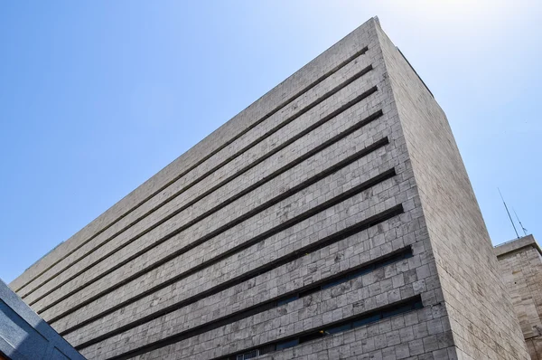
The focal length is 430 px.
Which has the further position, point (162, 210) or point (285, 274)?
point (162, 210)

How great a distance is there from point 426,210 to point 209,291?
1382 cm

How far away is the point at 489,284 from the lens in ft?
76.0

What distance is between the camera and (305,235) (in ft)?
74.4

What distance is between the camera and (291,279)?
21750 millimetres

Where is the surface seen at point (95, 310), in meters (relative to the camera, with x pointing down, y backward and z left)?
(10.57, -35.19, 14.23)

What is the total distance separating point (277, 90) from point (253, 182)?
8.40m

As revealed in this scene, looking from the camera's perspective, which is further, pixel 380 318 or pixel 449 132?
pixel 449 132

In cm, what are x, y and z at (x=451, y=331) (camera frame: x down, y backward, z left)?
(540, -1552, -644)

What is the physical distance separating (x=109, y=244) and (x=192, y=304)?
18.2 m

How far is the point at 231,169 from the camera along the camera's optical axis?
106ft

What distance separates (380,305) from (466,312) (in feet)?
11.9

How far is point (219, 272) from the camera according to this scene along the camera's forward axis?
2642cm

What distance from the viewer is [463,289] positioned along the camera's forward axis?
1895 cm

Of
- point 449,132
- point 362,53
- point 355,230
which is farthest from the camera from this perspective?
point 449,132

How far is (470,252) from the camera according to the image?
22.9 m

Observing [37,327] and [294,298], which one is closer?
[37,327]

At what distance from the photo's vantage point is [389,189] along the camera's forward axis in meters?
20.7

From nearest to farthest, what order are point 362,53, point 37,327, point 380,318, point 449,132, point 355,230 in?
point 37,327
point 380,318
point 355,230
point 362,53
point 449,132

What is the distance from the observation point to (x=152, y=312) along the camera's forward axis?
29.1 meters

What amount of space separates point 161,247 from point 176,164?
31.4 feet

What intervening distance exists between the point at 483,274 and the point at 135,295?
23.3 metres

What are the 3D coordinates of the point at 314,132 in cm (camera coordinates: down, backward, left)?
(-296, -2716, -274)
